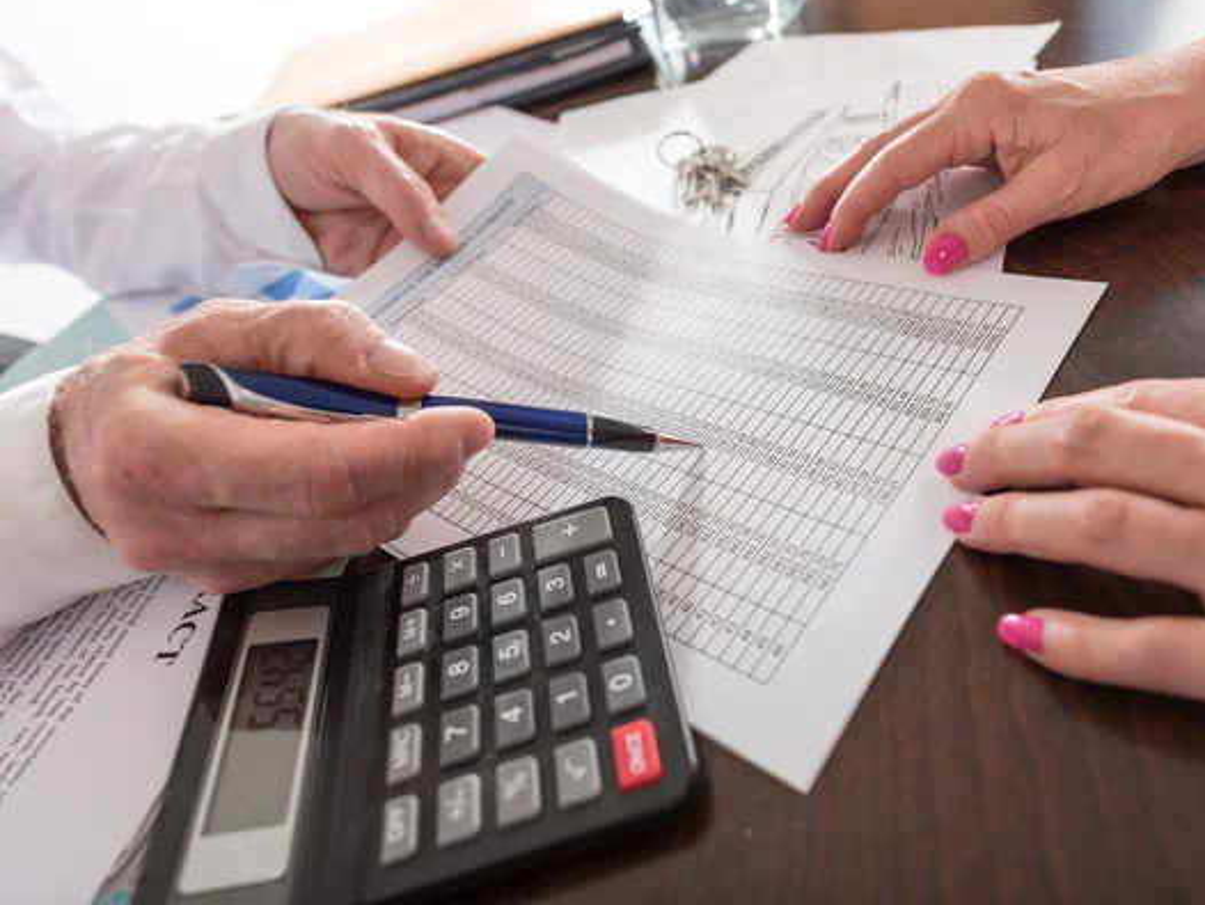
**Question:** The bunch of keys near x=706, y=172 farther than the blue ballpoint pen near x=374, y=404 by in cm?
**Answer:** 14.1

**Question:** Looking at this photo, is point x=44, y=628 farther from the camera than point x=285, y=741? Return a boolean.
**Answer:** True

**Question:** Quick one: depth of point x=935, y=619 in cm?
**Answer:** 27.0

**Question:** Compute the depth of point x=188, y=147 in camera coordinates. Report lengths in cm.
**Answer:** 48.4

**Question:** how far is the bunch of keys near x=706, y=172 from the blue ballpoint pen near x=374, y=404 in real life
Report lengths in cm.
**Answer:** 19.5

